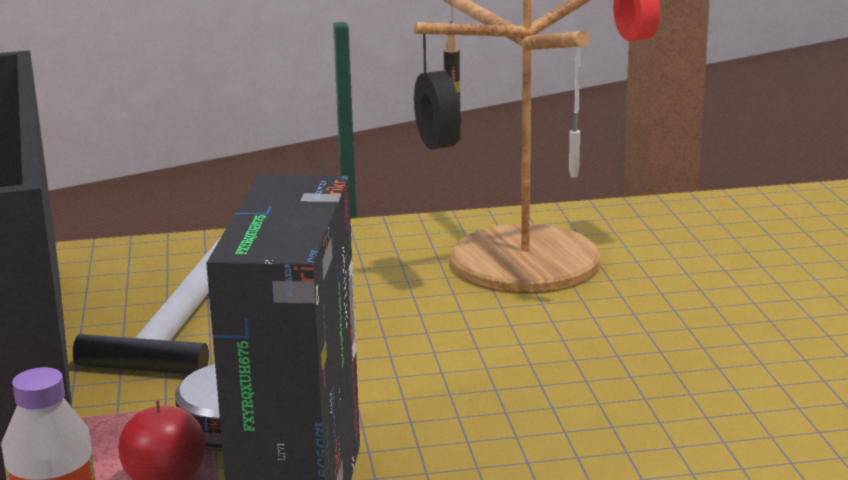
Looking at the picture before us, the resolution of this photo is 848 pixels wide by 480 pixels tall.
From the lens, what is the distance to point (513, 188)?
12.497 feet

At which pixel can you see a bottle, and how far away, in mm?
(45, 432), 865 mm

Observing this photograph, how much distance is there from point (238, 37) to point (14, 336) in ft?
10.151

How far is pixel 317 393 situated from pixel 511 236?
0.556 m

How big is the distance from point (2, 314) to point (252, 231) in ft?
0.701

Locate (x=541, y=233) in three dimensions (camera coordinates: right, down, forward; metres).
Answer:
(0.117, -0.006, 1.397)

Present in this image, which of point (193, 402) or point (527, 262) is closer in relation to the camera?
point (193, 402)

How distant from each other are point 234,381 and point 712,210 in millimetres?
755

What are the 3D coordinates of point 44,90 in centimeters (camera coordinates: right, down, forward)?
(-101.7, -40.1, 376.9)

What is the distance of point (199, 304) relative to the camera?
1.292 meters

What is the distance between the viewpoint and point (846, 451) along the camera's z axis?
103.4 cm

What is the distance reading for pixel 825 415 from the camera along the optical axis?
1.083 metres

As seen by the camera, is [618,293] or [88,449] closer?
[88,449]

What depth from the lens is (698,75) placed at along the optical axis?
3.374 m

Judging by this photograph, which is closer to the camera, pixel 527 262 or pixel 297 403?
pixel 297 403

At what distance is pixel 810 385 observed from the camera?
44.40 inches

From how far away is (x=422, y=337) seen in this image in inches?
48.06

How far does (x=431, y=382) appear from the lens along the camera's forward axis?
1.145 meters
